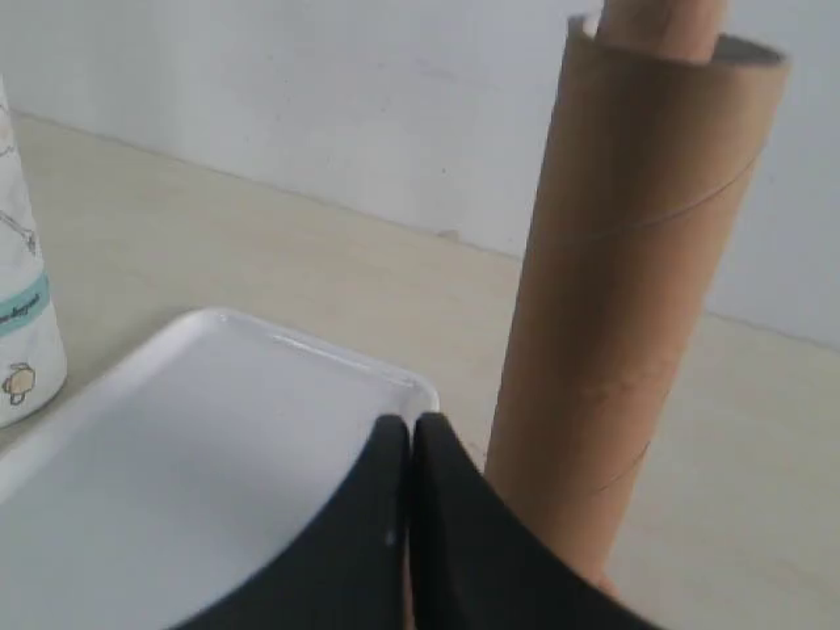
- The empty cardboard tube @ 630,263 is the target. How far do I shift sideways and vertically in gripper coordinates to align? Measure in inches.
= 2.0 to the right; 0.9 up
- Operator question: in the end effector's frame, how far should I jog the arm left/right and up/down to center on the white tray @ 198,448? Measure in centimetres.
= 12.0 to the left; 13.9 down
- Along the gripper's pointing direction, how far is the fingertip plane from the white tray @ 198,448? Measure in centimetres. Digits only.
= 21.1
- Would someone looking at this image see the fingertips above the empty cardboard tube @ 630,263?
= no
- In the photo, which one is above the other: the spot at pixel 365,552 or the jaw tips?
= the jaw tips
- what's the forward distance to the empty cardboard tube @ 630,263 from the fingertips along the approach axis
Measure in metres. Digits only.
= 0.045
